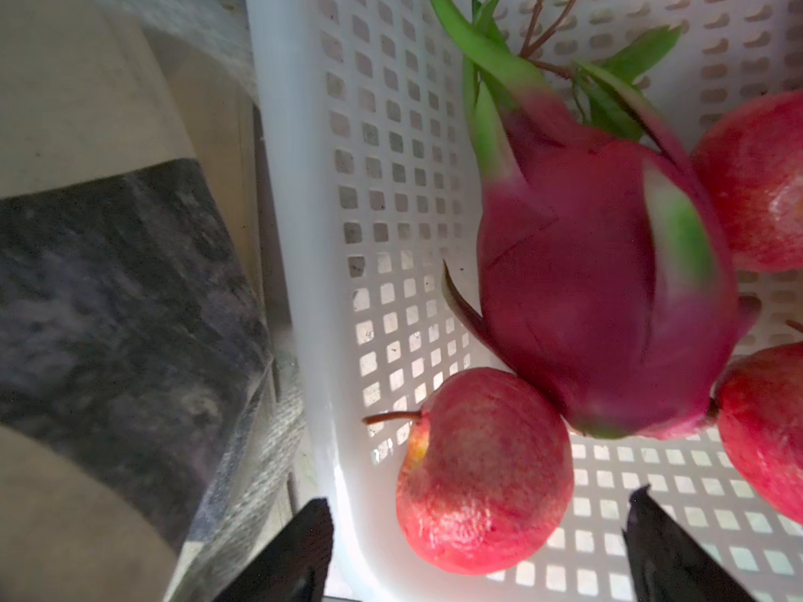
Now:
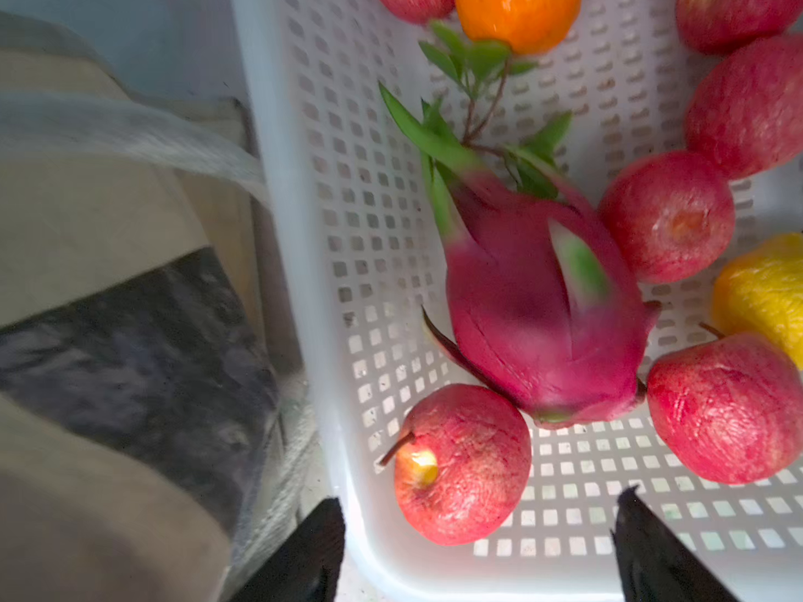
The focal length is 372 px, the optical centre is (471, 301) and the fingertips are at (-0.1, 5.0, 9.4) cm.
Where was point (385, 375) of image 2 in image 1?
[396, 343]
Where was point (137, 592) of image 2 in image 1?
out of view
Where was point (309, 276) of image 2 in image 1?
[306, 199]
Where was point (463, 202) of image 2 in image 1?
[515, 132]
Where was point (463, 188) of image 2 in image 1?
[517, 112]
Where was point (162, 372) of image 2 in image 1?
[111, 311]
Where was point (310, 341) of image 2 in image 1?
[300, 286]
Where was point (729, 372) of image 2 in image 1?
out of view
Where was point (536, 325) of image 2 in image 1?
[597, 307]
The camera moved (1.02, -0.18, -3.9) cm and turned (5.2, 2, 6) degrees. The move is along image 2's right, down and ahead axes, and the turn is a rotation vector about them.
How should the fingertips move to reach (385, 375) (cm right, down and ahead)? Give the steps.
In image 1: (396, 343)
Lens distortion: small, but non-square pixels can throw off triangulation
Estimated depth ≈ 18.0 cm
Right of the camera ≈ -4.2 cm
Down from the camera ≈ 3.4 cm
Offset = (right, down, depth) − fingertips = (-4.2, 3.4, 18.0) − (-0.1, 5.0, 9.4) = (-4.1, -1.6, 8.6) cm
Would closing now pinch that exact spot? no
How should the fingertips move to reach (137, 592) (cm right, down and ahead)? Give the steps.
In image 1: out of view, so can't triangulate
Estimated depth ≈ 9.2 cm
Right of the camera ≈ -8.3 cm
Down from the camera ≈ 6.7 cm
Offset = (right, down, depth) − fingertips = (-8.3, 6.7, 9.2) − (-0.1, 5.0, 9.4) = (-8.2, 1.7, -0.2) cm
Would closing now pinch that exact spot? no
